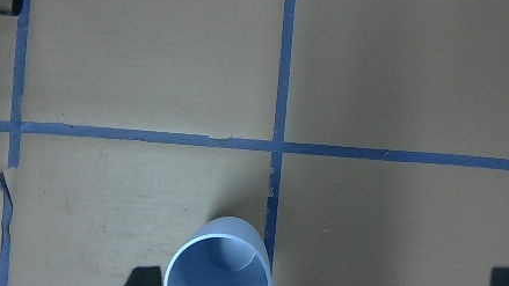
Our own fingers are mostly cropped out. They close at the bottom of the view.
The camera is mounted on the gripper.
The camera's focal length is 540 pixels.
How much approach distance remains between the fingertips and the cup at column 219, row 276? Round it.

31cm

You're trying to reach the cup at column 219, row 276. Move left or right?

left

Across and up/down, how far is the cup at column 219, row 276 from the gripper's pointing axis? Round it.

7cm left, 15cm down

